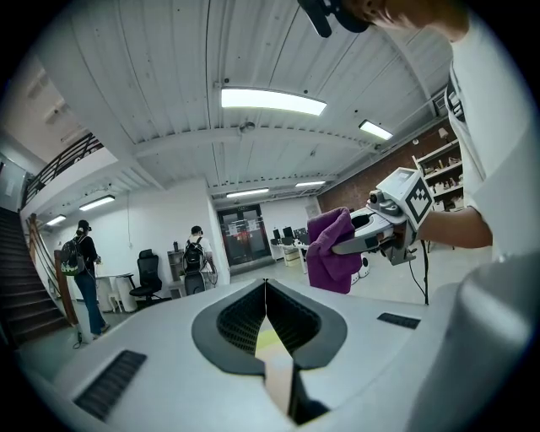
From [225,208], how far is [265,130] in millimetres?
3530

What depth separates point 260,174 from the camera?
343.8cm

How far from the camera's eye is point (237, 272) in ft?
14.501

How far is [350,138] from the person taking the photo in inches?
96.72

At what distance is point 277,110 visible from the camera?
4.965 ft

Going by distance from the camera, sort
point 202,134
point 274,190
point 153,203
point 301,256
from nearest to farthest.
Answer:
1. point 202,134
2. point 153,203
3. point 301,256
4. point 274,190

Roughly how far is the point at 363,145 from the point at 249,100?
333.4 centimetres

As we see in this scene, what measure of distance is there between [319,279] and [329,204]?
5942 mm

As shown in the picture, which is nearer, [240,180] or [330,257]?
[330,257]

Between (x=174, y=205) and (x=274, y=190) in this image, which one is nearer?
(x=174, y=205)

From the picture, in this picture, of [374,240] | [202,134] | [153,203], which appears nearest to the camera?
[374,240]

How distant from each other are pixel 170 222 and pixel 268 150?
254.4cm

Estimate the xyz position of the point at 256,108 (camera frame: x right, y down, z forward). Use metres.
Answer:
(-0.128, -1.462, 1.418)

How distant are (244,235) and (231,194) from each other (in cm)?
208.3

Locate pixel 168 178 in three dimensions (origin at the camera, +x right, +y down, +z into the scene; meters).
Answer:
(-2.144, -0.822, 2.318)

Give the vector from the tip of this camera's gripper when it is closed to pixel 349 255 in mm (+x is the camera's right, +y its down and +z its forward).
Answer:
(132, 13, 77)

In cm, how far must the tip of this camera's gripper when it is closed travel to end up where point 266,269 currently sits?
457.9

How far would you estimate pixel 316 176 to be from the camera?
448.3cm

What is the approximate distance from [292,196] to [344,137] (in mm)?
3000

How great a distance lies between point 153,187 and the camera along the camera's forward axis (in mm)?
2283

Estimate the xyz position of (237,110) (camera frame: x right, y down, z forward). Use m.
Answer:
(-0.385, -1.405, 1.391)

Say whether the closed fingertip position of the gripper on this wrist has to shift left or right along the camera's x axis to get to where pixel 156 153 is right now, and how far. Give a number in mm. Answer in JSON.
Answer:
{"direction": "left", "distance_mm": 1809}

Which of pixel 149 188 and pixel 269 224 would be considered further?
pixel 269 224

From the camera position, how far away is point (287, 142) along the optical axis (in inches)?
90.79

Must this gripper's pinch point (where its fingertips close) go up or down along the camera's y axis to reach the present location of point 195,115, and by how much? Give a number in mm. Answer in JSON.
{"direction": "up", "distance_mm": 1347}

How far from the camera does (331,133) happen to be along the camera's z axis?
7.303ft

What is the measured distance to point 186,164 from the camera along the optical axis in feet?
7.034
